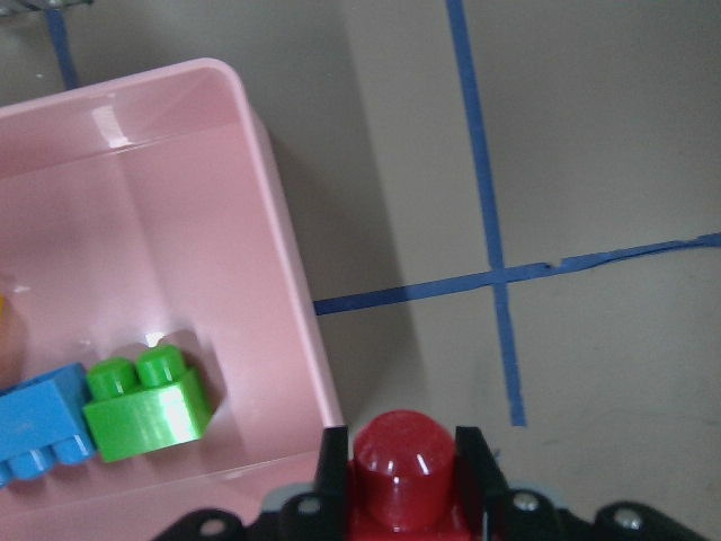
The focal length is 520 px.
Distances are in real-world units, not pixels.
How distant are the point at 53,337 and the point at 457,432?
29.8 centimetres

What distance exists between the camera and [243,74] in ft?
1.047

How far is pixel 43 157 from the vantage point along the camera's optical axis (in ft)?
0.987

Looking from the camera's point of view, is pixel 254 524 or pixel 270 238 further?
pixel 270 238

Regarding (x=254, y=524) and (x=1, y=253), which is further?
(x=1, y=253)

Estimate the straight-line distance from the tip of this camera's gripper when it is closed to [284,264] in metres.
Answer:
0.120

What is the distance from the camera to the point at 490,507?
4.34 inches

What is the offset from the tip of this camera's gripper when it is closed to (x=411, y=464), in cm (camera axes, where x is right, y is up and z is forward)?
(0.0, 0.9, -3.0)

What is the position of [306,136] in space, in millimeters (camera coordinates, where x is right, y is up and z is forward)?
(-35, 83, 325)

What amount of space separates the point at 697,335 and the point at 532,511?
0.986 ft

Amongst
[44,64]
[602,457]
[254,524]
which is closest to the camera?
[254,524]

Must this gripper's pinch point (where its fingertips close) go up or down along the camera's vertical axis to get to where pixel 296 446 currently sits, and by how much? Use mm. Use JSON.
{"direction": "down", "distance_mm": 61}

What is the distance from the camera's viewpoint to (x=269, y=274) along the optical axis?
335 millimetres

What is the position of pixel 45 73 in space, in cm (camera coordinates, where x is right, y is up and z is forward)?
(-19.4, 12.0, 31.8)

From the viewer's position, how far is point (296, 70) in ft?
1.047

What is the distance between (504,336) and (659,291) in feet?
0.344

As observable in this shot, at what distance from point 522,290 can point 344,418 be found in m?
0.145

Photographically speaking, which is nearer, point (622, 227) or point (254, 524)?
point (254, 524)

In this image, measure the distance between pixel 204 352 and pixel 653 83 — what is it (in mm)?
330

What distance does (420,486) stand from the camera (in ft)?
0.420

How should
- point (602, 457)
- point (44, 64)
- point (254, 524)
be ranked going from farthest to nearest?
point (602, 457) > point (44, 64) > point (254, 524)

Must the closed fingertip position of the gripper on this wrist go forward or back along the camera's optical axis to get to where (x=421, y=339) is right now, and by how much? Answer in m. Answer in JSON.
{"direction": "forward", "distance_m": 0.185}

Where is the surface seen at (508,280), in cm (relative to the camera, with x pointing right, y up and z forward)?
(9.4, -0.6, 34.0)

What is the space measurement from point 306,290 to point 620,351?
210 mm

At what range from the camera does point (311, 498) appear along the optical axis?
4.57 inches

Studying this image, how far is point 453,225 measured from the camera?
1.096ft

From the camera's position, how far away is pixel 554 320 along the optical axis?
13.54 inches
